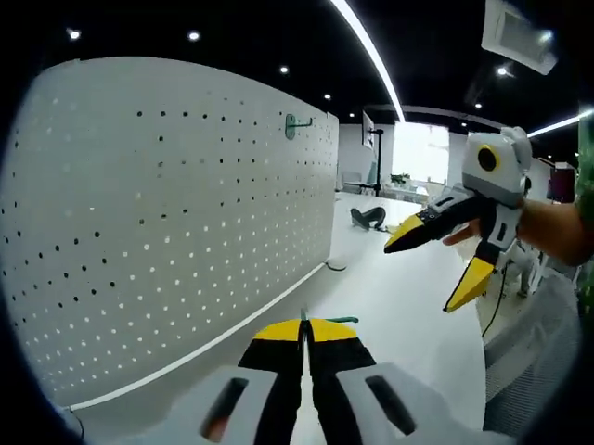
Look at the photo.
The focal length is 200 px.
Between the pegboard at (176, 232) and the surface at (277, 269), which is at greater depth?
the surface at (277, 269)
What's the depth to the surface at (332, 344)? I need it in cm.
7.1 cm
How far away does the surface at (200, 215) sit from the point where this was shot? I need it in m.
0.200 m
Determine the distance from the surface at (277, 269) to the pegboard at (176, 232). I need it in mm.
203 mm
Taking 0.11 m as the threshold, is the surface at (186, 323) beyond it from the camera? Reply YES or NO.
YES
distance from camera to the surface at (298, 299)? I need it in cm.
37.0 cm
